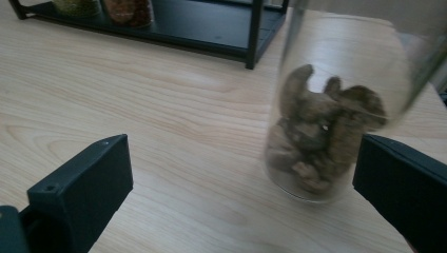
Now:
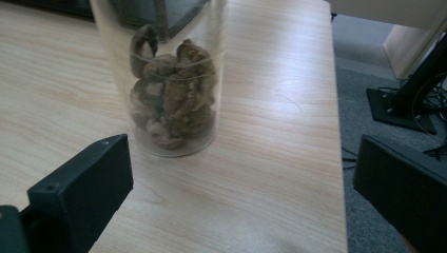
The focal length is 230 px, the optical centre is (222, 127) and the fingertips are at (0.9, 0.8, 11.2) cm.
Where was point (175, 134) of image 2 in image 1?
[331, 179]
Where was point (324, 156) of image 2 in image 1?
out of view
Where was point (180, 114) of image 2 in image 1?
[353, 161]
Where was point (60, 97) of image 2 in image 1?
[174, 130]
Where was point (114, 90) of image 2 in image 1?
[225, 122]
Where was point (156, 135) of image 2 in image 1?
[307, 178]
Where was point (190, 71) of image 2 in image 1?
[369, 116]
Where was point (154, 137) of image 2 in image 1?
[306, 180]
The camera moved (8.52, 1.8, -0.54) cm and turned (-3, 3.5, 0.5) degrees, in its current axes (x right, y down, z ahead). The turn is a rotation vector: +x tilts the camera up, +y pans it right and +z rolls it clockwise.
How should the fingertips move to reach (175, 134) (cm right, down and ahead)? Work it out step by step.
Match in image 1: (331, 179)
Lens distortion: small
Without the rotation = (331, 179) rotated by (3, -3.5, -0.5) degrees = (314, 164)
Disparity in x = 314 - 175 = 139 px
Pixels from centre = 314 - 222 = 92 px
Depth = (focal length * move right - pixels from centre * move ahead) / disparity = (230 * 8.52 - 92 * (-0.54)) / 139 = (1959.6 - (-49.68)) / 139 = 2009.28 / 139 = 14.5 cm
Right of the camera = (x - centre x) * depth / focal length = (175 - 222) * 14.5 / 230 = -3.0 cm
Down from the camera = (y - centre y) * depth / focal length = (134 - 127) * 14.5 / 230 = 0.4 cm
From the fingertips = (right, down, depth) - fingertips = (-3.0, 0.4, 14.5) - (0.9, 0.8, 11.2) = (-3.9, -0.4, 3.3) cm
Between the fingers? no
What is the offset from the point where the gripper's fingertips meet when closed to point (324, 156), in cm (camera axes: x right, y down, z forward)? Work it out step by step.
Match in image 1: out of view, so can't triangulate
Estimated depth ≈ 16.3 cm
Right of the camera = (x - centre x) * depth / focal length = (324 - 222) * 16.3 / 230 = 7.2 cm
Down from the camera = (y - centre y) * depth / focal length = (156 - 127) * 16.3 / 230 = 2.1 cm
From the fingertips = (right, down, depth) - fingertips = (7.2, 2.1, 16.3) - (0.9, 0.8, 11.2) = (6.3, 1.3, 5.1) cm
Between the fingers? no
